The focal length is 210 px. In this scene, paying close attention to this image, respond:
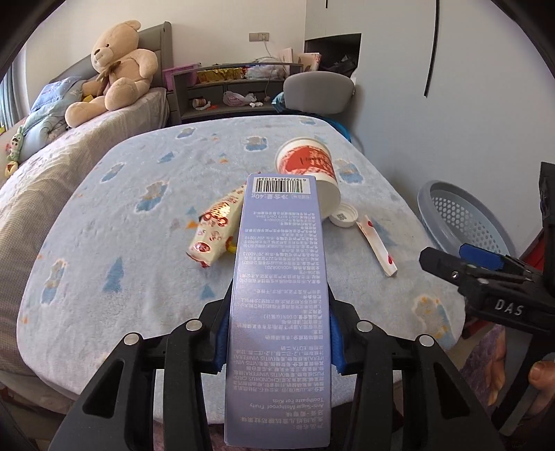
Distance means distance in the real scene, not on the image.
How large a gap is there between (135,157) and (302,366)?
0.551 meters

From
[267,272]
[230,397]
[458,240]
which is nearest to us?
[230,397]

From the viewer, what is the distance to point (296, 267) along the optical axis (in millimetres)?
98

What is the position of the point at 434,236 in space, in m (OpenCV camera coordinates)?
(0.219, 0.000, 0.243)

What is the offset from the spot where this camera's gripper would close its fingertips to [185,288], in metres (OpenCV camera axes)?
(-0.096, 0.018, 0.070)

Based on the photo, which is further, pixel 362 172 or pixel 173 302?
pixel 362 172

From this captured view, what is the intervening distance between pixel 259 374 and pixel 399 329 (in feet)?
0.548

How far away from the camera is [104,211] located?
277 mm

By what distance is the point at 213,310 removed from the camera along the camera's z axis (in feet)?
0.282

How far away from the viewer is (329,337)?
0.265 feet

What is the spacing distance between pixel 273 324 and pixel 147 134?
27.20 inches

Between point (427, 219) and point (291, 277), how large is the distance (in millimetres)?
272

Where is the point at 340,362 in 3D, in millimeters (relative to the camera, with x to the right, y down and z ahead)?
(23, 46, 67)

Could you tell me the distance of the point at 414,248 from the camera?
0.801 ft

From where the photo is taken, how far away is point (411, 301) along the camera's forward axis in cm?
19.3

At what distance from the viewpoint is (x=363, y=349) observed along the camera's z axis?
0.067 meters

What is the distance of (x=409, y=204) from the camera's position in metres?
0.680

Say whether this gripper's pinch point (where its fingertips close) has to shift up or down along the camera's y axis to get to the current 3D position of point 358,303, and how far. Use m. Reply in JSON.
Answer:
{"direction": "down", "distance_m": 0.032}

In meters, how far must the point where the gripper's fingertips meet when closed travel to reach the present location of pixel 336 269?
0.111

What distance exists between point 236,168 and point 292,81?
719mm

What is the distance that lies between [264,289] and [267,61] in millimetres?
1764

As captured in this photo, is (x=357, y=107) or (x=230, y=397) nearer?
(x=230, y=397)

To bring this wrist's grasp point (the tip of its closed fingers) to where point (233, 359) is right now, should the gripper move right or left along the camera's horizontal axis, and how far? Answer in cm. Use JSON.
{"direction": "left", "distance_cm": 1.8}

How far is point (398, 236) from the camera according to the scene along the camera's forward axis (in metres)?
0.260

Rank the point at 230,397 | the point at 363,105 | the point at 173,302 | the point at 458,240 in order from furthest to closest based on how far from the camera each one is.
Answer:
the point at 363,105
the point at 458,240
the point at 173,302
the point at 230,397

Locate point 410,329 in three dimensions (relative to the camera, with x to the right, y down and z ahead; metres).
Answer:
(0.133, 0.093, 0.172)

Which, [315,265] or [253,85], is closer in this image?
[315,265]
